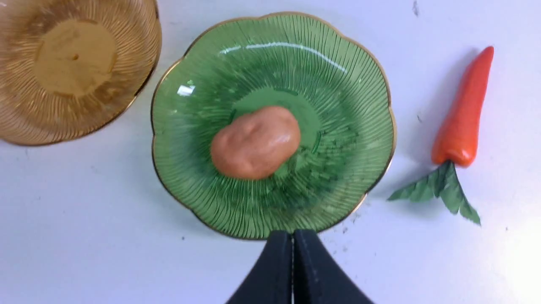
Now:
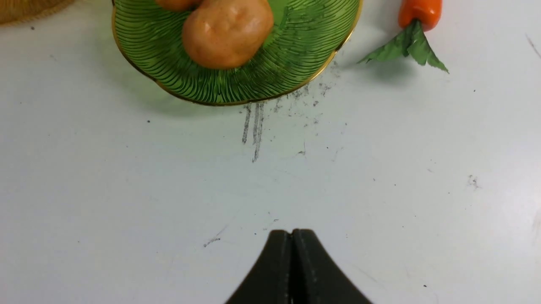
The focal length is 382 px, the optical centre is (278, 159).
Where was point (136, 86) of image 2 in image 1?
[172, 200]
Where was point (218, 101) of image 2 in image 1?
[249, 229]
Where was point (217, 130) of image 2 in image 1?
[247, 252]
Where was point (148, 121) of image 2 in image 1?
[181, 238]
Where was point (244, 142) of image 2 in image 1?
hidden
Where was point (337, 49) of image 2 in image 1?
[369, 189]
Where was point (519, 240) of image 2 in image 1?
out of view
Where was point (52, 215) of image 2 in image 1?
out of view
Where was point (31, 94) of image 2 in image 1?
[73, 201]
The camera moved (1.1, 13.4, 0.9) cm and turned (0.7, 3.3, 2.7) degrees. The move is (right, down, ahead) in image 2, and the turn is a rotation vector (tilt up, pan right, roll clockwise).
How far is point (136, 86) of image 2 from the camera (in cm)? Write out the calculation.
Match in image 1: (172, 200)
Lens distortion: small
With the camera's turn undone = (172, 200) rotated by (-0.7, -3.3, -2.7) degrees = (150, 211)
Shift in y = 211 - 86 = 125 px
Pixels from centre = 211 - 159 = 52 px
Depth = (focal length * move down - pixels from centre * move ahead) / shift = (382 * 13.4 - 52 * 0.9) / 125 = (5118.8 - 46.8) / 125 = 5072 / 125 = 40.6 cm
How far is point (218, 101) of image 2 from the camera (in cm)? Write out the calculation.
Match in image 1: (249, 229)
Lens distortion: small
With the camera's turn undone = (249, 229) rotated by (-0.7, -3.3, -2.7) degrees = (230, 236)
Shift in y = 236 - 101 = 135 px
Pixels from centre = 236 - 159 = 77 px
Depth = (focal length * move down - pixels from centre * move ahead) / shift = (382 * 13.4 - 77 * 0.9) / 135 = (5118.8 - 69.3) / 135 = 5049.5 / 135 = 37.4 cm
